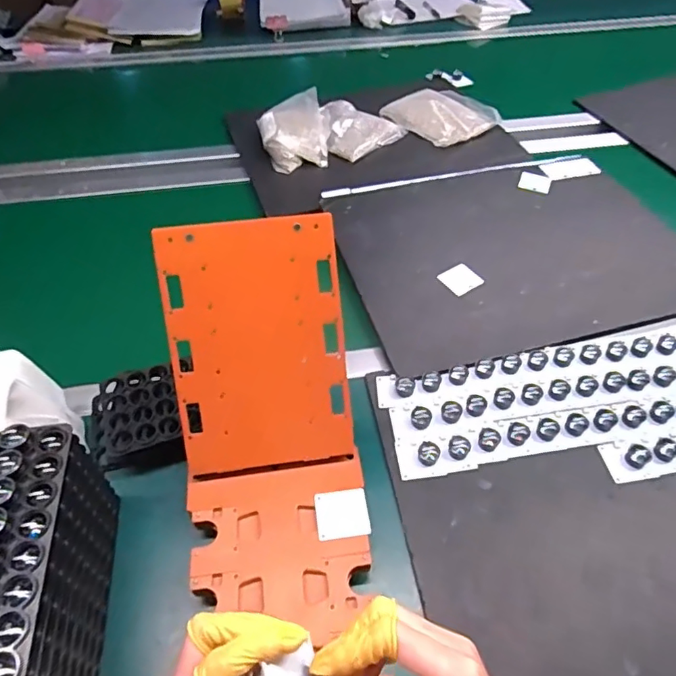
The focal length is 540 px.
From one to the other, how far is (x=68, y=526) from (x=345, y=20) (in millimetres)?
1333

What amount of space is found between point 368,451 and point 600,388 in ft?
0.930

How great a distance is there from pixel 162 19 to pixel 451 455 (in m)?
1.352

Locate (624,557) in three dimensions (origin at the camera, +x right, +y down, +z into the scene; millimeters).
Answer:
(268, 205, 503)

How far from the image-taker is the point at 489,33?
1.362 m

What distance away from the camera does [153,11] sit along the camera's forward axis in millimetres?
1372

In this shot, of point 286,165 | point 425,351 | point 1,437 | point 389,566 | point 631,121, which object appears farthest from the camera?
point 631,121

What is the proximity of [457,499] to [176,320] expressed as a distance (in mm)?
326

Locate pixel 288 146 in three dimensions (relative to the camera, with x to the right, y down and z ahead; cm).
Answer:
(-8.3, -32.7, 91.5)

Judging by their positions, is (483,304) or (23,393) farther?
(483,304)

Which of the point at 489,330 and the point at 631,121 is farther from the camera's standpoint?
the point at 631,121

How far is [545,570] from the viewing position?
1.628 feet

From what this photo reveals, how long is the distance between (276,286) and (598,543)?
15.33 inches

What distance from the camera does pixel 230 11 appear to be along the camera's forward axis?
1.351 m

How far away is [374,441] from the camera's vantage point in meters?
0.580

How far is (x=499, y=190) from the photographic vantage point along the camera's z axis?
861 mm

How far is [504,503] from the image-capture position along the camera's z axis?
0.539m

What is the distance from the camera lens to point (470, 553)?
508 mm

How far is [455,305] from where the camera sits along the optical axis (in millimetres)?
706

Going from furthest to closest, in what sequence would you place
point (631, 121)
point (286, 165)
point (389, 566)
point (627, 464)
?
point (631, 121) > point (286, 165) > point (627, 464) > point (389, 566)

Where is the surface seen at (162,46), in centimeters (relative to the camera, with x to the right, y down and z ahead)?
(-42.6, -70.7, 130.4)

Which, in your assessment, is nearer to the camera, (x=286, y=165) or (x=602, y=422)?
(x=602, y=422)

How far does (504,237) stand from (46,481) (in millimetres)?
654
